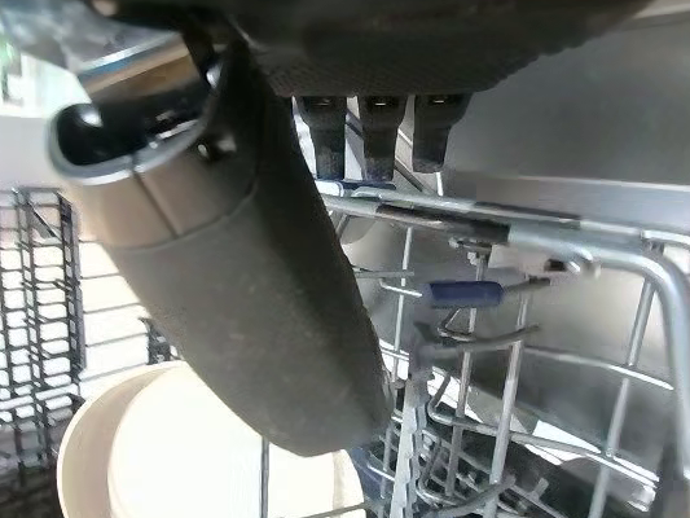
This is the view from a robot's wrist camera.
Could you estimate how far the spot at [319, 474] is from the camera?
I'd say 26.2 cm.
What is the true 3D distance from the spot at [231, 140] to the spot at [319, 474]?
About 26.2 cm, straight-line.
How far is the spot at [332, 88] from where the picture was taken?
Depth: 7.8 cm.
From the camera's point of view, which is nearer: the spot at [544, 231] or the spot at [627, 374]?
Pretty sure it's the spot at [544, 231].
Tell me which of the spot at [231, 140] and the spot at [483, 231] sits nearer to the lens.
The spot at [231, 140] is closer to the camera.
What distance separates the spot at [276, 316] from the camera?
Roughly 6.8 cm from the viewpoint.
